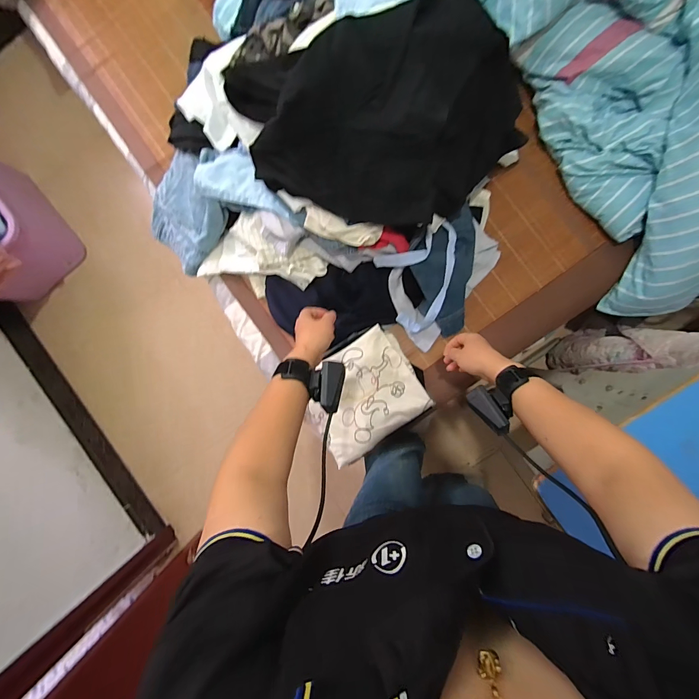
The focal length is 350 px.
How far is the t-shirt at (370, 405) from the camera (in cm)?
78.7
